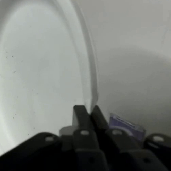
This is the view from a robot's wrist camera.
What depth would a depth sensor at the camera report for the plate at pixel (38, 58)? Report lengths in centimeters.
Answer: 24.5 centimeters
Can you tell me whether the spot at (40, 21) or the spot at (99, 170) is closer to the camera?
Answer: the spot at (99, 170)
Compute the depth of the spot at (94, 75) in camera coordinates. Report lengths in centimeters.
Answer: 17.2 centimeters
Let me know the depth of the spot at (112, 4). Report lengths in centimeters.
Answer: 37.2 centimeters
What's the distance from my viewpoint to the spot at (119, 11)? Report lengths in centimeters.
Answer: 36.4 centimeters
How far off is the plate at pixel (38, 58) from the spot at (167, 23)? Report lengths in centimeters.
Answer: 16.3 centimeters
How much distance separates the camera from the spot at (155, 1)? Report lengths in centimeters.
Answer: 32.1 centimeters
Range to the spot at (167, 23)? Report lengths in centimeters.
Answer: 31.6 centimeters
